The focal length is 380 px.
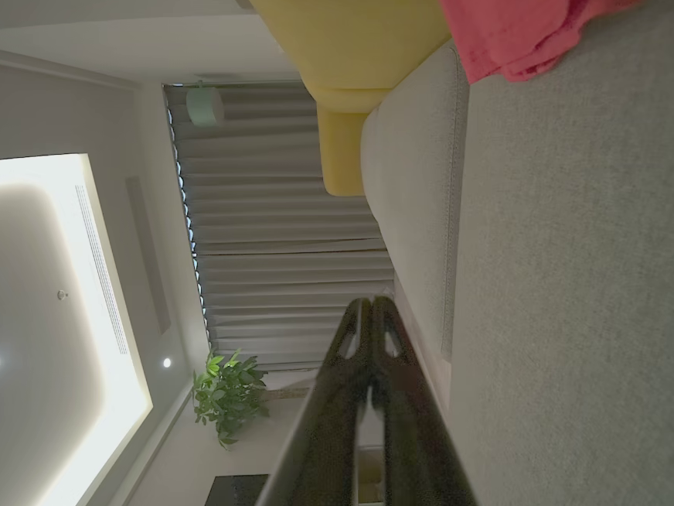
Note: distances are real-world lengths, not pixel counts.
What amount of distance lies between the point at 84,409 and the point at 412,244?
2.857 metres

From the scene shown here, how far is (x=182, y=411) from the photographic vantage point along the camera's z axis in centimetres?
379.5

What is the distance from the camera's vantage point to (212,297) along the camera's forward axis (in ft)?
13.370

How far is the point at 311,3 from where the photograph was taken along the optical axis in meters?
0.575

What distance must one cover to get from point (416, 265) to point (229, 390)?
122.27 inches

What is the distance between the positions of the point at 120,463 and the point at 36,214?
1.867 m

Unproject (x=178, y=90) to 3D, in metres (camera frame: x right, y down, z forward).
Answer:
(-1.391, -1.421, 3.547)

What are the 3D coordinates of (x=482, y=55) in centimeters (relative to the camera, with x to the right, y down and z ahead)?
(9.1, -12.3, 23.8)

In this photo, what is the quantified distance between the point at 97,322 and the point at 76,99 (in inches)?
62.61

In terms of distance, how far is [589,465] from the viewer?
16.0 centimetres

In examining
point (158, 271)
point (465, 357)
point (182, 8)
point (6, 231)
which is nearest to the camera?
point (465, 357)

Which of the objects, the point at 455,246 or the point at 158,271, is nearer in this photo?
the point at 455,246

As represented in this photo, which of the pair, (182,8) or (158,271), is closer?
(182,8)

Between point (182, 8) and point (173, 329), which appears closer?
point (182, 8)

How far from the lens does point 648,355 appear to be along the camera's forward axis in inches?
5.10

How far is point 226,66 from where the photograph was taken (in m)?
2.787

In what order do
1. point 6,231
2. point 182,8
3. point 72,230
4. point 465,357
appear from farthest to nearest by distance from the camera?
point 72,230, point 6,231, point 182,8, point 465,357

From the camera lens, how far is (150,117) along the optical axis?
3556 millimetres

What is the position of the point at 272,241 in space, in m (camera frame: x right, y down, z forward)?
(-0.641, -0.107, 3.901)

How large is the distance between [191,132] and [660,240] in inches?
155.08

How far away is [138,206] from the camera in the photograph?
358.0 centimetres

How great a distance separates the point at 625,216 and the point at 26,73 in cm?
321.2

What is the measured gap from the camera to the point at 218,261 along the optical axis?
396.6 cm
